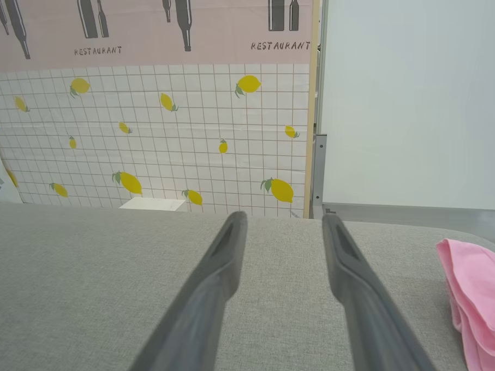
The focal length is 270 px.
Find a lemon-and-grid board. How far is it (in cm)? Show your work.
Position in the image: (113, 134)
Edges: (141, 66), (141, 195)
Apparent span = 195 - 66 = 129 px
Real span ≈ 46.7 cm
Distance = focal length · real span / apparent span = 270 · 46.7 / 129 = 97.7 cm
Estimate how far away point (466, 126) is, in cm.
90.6
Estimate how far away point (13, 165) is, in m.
1.087
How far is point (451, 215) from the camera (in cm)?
105.6
